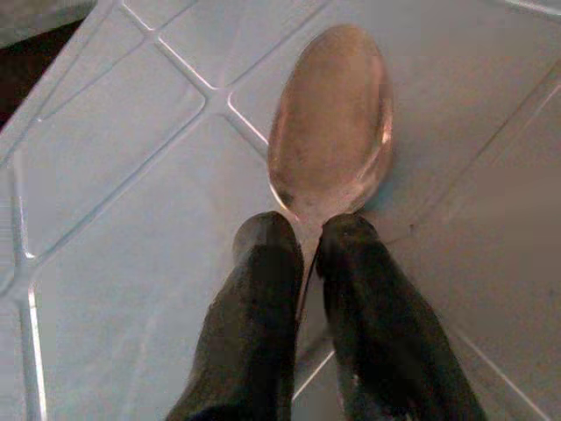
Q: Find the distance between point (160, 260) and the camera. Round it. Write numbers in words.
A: twelve centimetres
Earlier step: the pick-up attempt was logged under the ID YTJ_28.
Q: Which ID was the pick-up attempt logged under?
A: YTJ_28
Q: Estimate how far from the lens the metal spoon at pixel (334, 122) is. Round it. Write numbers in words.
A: eleven centimetres
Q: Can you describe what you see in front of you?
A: My two dark gripper fingers are at the handle of a metal spoon, whose bowl points away from me. Beneath it is a pale grey-blue surface marked with raised lines that form panels. A darker area shows in the top left corner.
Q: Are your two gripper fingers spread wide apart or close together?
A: My two gripper fingers are close together.
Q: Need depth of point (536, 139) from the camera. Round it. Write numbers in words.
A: ten centimetres
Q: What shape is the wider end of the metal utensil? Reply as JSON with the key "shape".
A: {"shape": "oval"}
